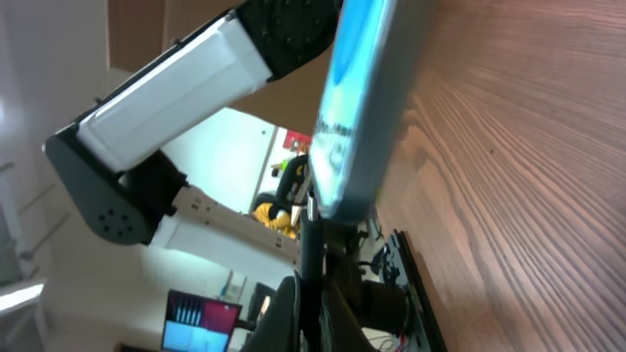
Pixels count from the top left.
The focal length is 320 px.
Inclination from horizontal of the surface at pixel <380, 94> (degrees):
84
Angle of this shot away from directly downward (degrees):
80
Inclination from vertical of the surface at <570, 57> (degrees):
90
